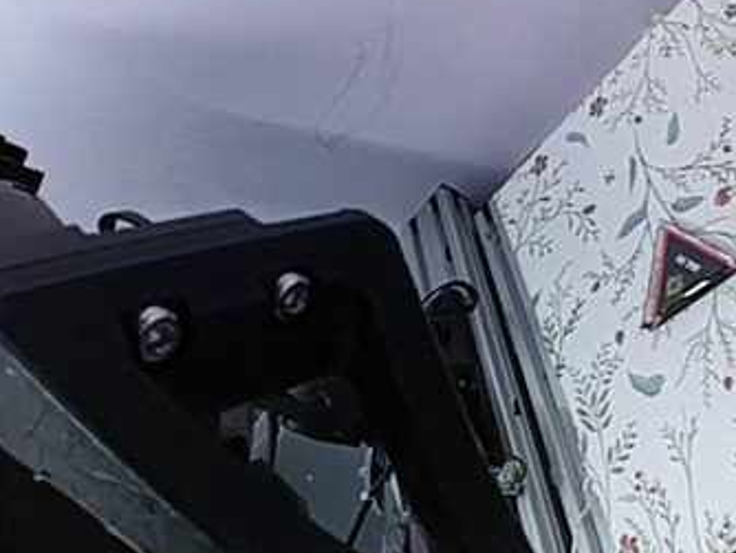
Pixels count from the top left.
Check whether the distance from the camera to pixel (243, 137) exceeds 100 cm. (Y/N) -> N
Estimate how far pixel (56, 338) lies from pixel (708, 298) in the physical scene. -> Best guess: 36.1 cm.
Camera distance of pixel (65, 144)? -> Its depth is about 59.9 cm.
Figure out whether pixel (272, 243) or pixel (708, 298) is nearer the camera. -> Pretty sure it's pixel (272, 243).
